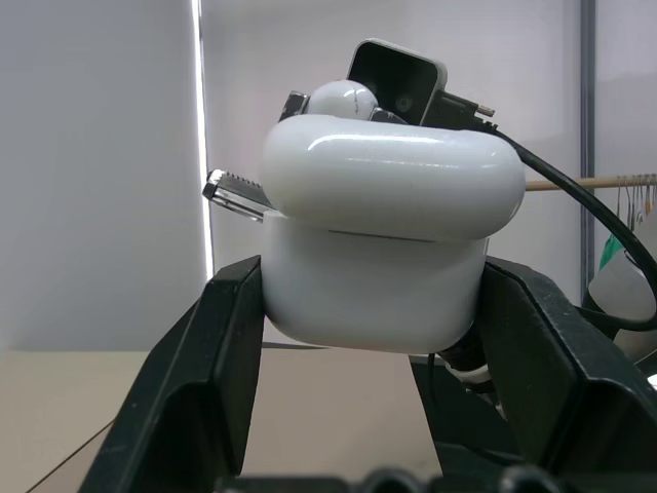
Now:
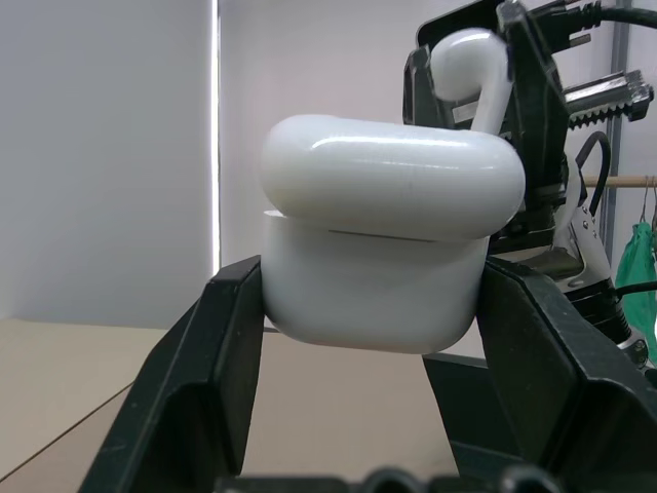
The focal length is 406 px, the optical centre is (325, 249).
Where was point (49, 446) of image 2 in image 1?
[49, 471]
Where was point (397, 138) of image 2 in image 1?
on the gripper
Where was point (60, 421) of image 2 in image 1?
[58, 446]
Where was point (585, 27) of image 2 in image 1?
moved
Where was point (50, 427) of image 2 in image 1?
[49, 453]
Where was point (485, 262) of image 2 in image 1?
on the gripper
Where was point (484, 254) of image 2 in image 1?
on the gripper
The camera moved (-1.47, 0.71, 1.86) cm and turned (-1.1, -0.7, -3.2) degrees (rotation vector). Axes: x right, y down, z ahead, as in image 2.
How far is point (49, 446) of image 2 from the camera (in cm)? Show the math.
Match in image 1: (49, 471)
Lens distortion: small
Without the rotation = (49, 471) rotated by (1.1, 0.7, 3.2) degrees = (47, 444)
Parallax in x = 47 - 49 = -2 px, too small to triangulate
Depth: about 39.3 cm
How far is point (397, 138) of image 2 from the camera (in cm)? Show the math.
Match in image 1: it moves with the camera, so can't triangulate
Depth: about 7.1 cm
